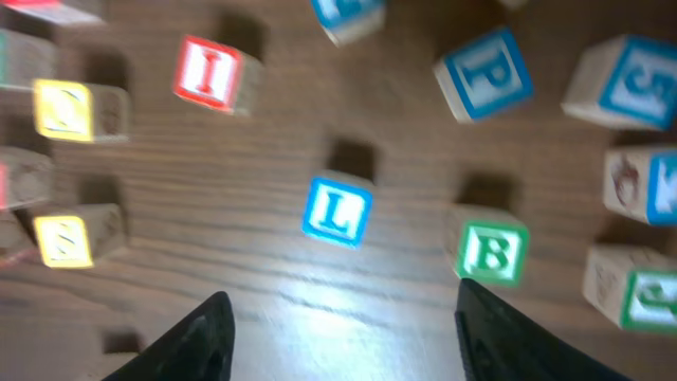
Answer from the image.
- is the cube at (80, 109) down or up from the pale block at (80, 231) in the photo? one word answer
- Up
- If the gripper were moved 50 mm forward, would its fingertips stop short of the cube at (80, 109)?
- Yep
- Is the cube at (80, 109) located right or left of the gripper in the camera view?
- Left
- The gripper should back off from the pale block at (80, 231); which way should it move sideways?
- Right
